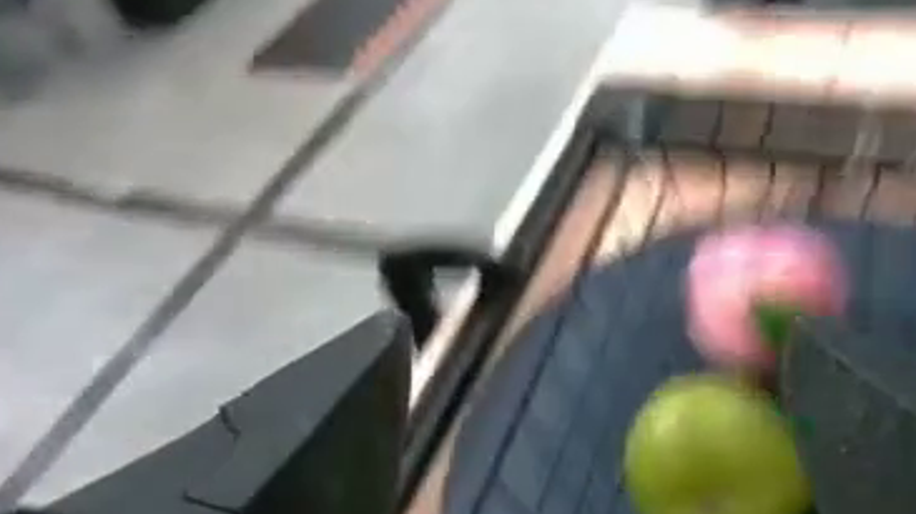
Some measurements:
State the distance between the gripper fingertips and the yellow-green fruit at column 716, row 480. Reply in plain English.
Distance is 10.2 inches.
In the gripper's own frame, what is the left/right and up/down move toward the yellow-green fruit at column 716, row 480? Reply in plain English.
It's 2.5 inches right and 6.6 inches down.
